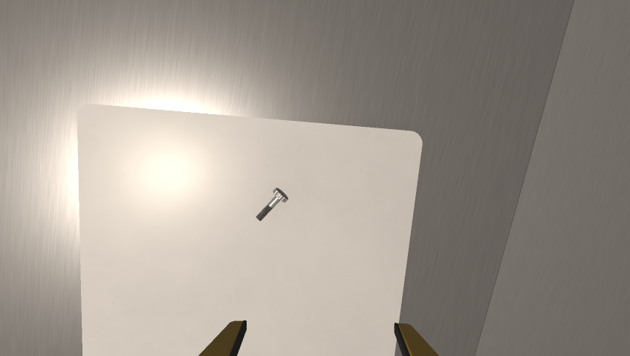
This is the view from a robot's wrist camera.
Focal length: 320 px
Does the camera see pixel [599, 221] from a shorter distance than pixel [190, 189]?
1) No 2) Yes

1

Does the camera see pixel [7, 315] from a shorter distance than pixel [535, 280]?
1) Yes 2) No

1

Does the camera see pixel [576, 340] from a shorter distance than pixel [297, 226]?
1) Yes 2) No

2

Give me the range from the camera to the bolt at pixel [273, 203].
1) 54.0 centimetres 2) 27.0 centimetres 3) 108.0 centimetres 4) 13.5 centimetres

2

